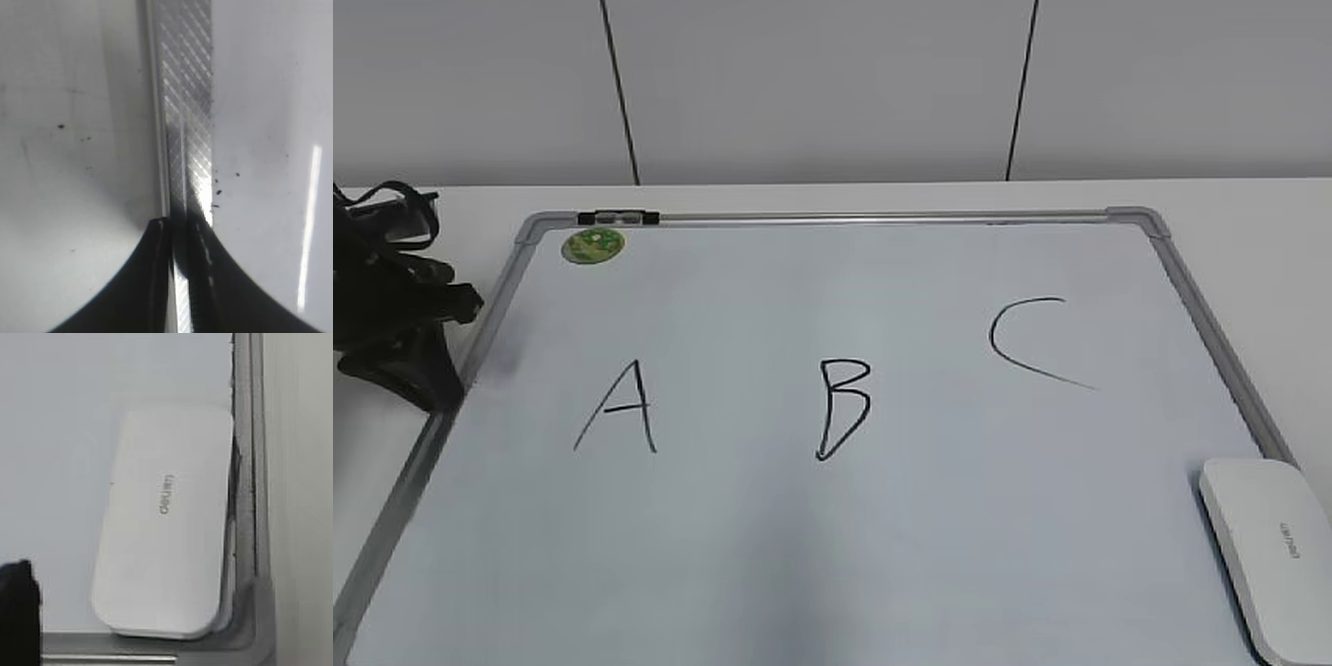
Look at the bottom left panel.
Operator: What does the eraser at 163,524 measure across, in meters?
Robot: Approximately 0.059 m.
